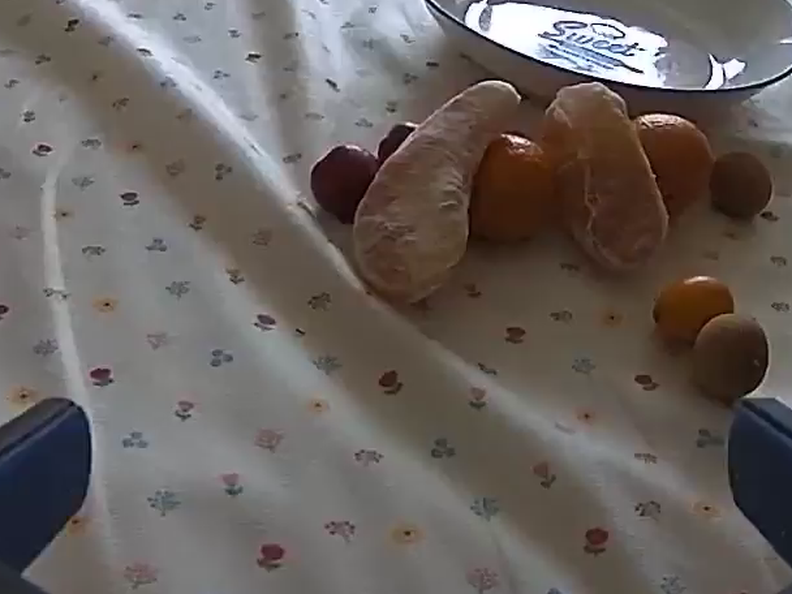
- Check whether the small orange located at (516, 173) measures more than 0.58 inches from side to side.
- Yes.
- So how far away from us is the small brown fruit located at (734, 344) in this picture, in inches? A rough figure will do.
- Along the camera's viewing axis, the small brown fruit located at (734, 344) is 12 inches out.
